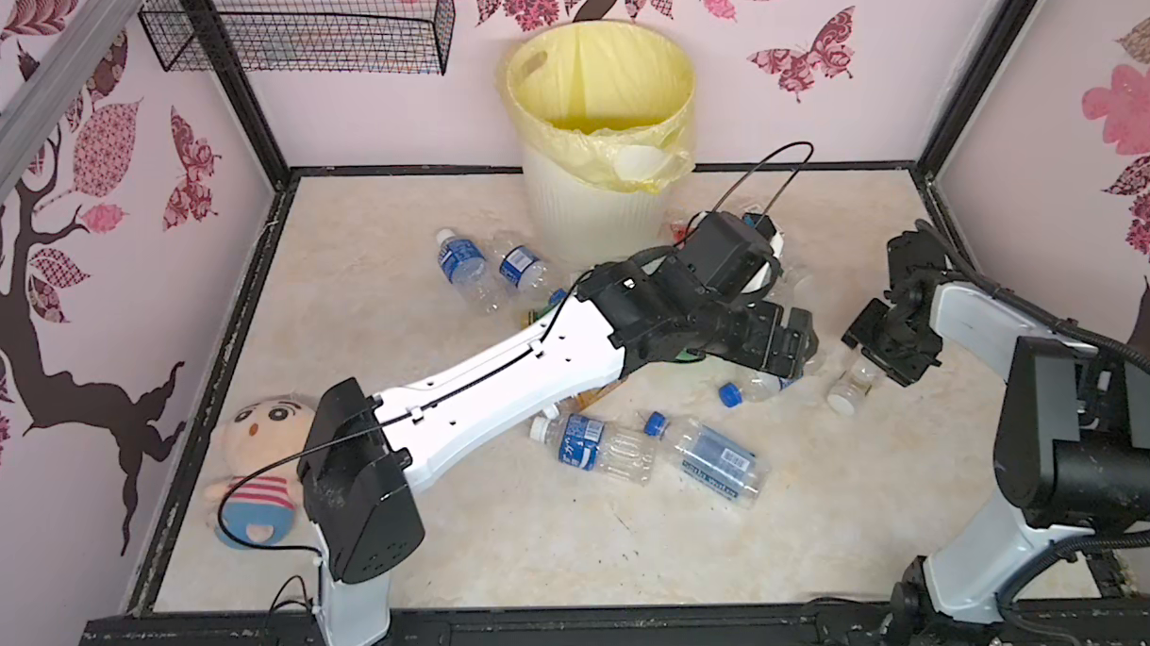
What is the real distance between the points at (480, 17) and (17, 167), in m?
0.619
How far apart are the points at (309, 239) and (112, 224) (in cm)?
32.4
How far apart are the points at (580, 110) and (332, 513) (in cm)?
78.0
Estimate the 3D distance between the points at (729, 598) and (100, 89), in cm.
94.9
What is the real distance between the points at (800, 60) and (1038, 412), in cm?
77.2
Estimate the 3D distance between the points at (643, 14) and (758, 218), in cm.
51.9
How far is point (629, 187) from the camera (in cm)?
91.8
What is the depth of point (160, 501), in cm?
90.8
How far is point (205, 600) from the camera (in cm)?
79.5
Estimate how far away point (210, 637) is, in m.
0.780
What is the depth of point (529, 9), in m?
1.046
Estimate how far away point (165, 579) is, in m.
0.803
